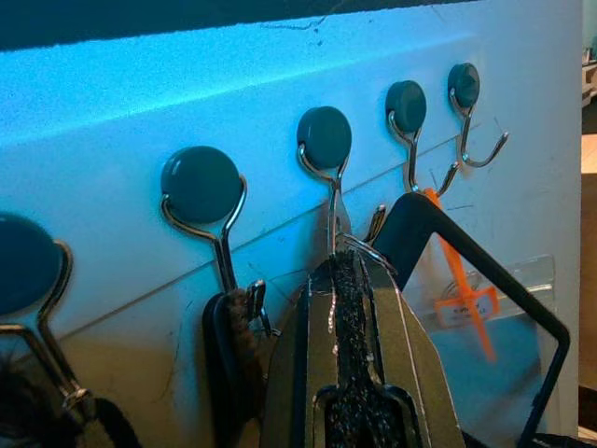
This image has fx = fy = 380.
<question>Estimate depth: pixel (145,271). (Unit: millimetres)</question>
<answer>89 mm</answer>
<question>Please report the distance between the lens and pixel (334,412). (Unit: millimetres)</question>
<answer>64 mm</answer>
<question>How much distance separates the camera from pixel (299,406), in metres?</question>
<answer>0.063 m</answer>
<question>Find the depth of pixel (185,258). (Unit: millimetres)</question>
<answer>95 mm</answer>
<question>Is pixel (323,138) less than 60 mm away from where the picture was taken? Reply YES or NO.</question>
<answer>NO</answer>
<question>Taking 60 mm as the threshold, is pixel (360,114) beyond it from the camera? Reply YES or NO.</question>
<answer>YES</answer>
